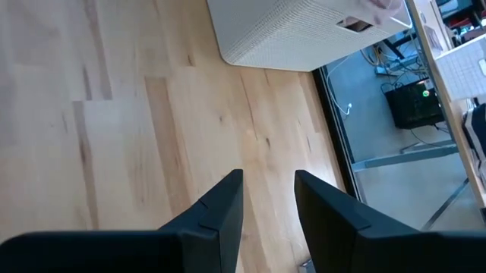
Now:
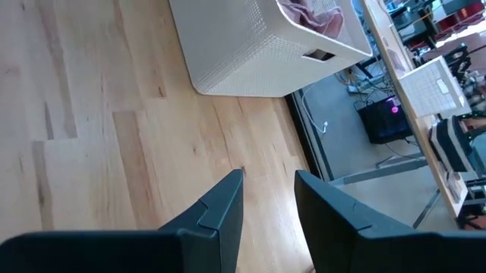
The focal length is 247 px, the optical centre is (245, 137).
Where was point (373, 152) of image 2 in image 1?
[398, 137]
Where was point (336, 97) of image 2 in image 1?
[362, 78]
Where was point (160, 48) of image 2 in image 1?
[189, 16]
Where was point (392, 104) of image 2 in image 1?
[423, 87]
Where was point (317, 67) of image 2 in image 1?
[349, 39]
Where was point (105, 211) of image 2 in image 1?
[139, 170]
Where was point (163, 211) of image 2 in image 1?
[191, 176]
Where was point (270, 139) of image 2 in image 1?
[295, 114]
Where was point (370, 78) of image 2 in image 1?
[402, 59]
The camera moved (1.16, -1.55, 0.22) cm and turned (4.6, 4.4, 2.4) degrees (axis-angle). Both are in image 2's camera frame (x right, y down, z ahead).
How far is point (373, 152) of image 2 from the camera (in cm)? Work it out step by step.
Match in image 1: (398, 137)
Lens distortion: small
With the camera's turn undone = (398, 137) rotated by (-4.6, -4.4, -2.4) degrees = (373, 151)
Parallax in y = 151 - 152 = -1 px, too small to triangulate
Depth by eye ≈ 306.1 cm
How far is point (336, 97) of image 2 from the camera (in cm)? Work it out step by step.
Match in image 1: (362, 78)
Lens distortion: small
With the camera's turn undone = (362, 78) rotated by (-4.6, -4.4, -2.4) degrees = (336, 96)
Parallax in y = 96 - 97 = -1 px, too small to triangulate
Depth by eye ≈ 288.8 cm
